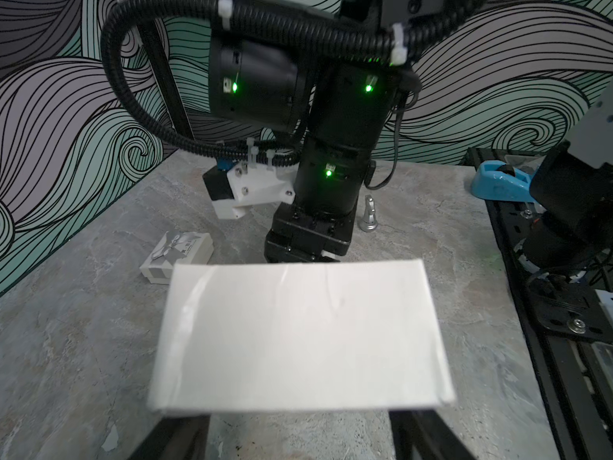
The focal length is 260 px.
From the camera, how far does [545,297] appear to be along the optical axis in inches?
12.43

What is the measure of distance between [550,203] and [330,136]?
27.7 cm

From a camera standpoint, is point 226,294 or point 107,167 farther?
point 107,167

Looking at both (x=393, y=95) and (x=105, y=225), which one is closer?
(x=393, y=95)

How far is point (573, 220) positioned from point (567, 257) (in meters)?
0.06

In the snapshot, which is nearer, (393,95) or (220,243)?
(393,95)

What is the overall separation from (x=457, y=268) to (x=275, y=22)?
0.35 meters

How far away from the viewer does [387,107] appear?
0.17 m

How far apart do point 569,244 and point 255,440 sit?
381 millimetres

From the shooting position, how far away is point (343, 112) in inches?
6.87

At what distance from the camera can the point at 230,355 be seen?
0.06 metres

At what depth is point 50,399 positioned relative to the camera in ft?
0.93

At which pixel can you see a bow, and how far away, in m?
[177, 255], 0.368 m

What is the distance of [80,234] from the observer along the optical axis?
0.48 meters

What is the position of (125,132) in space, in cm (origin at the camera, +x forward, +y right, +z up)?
(61.0, -42.4, 21.3)

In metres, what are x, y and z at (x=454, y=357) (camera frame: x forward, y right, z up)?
(0.288, 0.160, -0.129)

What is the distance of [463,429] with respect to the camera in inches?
9.59

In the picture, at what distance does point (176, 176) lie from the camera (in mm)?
616
